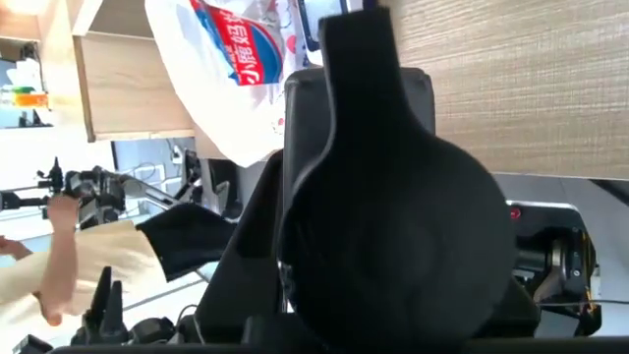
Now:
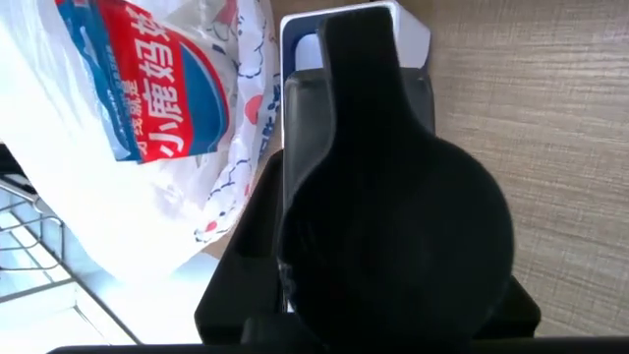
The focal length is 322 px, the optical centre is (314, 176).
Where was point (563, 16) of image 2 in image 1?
out of view
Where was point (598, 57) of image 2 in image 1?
out of view
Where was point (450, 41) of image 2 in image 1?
out of view
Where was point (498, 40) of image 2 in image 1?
out of view
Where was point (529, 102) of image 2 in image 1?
out of view
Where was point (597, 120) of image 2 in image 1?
out of view
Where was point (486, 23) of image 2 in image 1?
out of view
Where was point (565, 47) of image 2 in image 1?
out of view
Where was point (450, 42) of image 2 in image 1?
out of view
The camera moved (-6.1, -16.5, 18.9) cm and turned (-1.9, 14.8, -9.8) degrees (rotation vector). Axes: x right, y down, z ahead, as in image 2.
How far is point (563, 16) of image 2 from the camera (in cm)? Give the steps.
In image 1: out of view, so can't triangulate
Estimated depth: about 17.4 cm
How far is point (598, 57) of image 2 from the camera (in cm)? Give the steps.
In image 1: out of view, so can't triangulate
Estimated depth: about 16.6 cm
